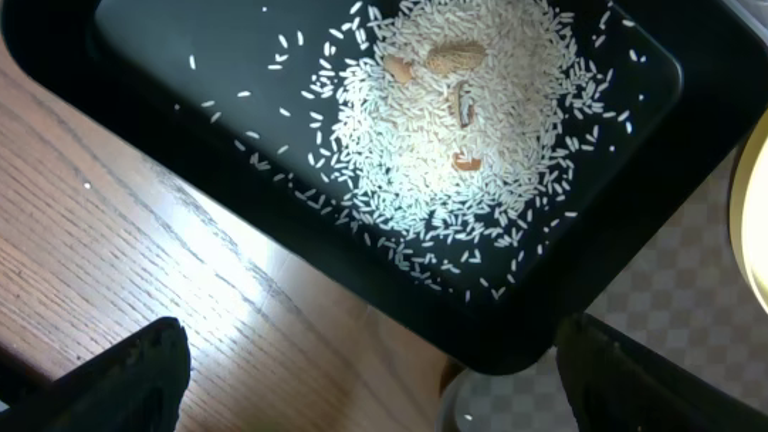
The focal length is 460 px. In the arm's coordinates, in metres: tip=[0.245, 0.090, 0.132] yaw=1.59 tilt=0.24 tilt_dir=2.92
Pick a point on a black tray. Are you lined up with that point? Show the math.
Black tray: at (105, 78)
Going straight down, the gripper lands at: (351, 182)
Offset right in the image ≈ -0.115 m
Offset up in the image ≈ 0.049 m
Image right, in the arm's axes = (cos(yaw), sin(yaw)) = (cos(1.59), sin(1.59)) = (-0.019, 1.000)
Image up, in the arm's axes = (-sin(yaw), cos(yaw)) = (-1.000, -0.019)
Move = offset right × image right + offset up × image up = -0.115 × (-0.019, 1.000) + 0.049 × (-1.000, -0.019) = (-0.047, -0.116) m
Target = tip + move = (0.245, 0.090) + (-0.047, -0.116) = (0.198, -0.026) m
Length of the move = √((-0.047)² + (-0.116)²) = 0.125 m
Lined up (within 0.02 m)? 0.125 ≥ 0.02, so no
